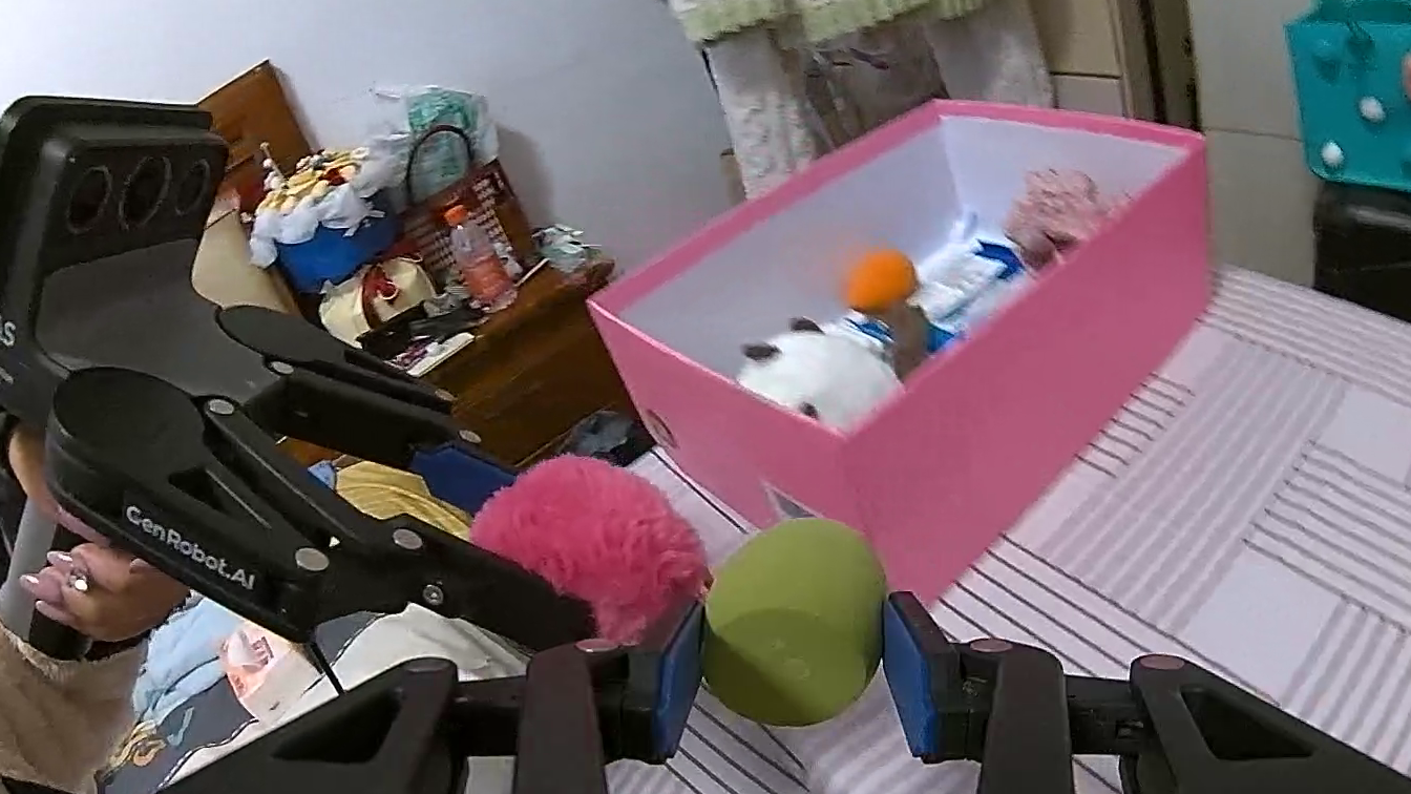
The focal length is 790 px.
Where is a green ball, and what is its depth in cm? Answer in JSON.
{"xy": [794, 613], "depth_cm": 13.4}
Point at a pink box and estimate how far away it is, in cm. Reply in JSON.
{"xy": [951, 462], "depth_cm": 29.5}
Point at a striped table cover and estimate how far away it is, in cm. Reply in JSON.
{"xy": [1342, 509], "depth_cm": 28.6}
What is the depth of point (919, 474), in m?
0.286
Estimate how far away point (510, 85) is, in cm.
129.7
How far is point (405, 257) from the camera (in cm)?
115.4
